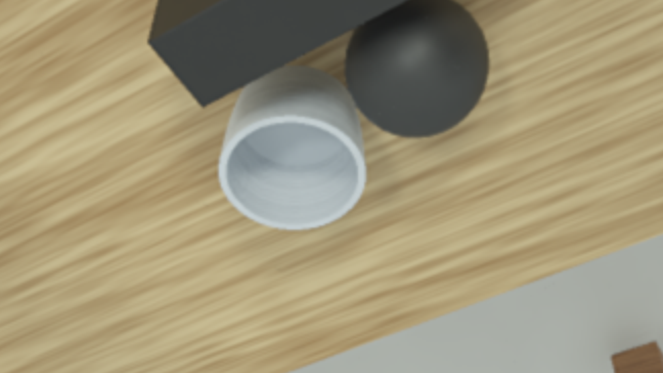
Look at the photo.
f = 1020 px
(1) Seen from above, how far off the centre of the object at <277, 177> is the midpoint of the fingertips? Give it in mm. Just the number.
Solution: 147
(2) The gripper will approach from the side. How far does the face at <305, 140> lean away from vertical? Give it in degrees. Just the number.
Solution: 90
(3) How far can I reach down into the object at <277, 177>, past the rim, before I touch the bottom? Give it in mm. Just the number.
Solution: 37
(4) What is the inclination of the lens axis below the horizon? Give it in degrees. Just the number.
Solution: 49
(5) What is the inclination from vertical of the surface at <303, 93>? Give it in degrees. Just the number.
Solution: 5
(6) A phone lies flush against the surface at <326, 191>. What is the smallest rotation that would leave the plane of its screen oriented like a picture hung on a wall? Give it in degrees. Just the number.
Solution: 4
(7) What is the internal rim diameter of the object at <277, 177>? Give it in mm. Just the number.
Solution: 56
